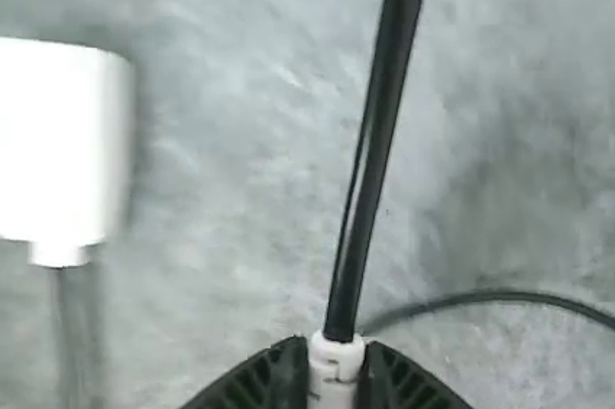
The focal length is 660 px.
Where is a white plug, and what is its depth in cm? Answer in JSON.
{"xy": [49, 104], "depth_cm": 16.9}
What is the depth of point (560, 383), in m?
0.197
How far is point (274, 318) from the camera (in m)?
0.196
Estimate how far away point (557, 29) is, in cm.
17.8
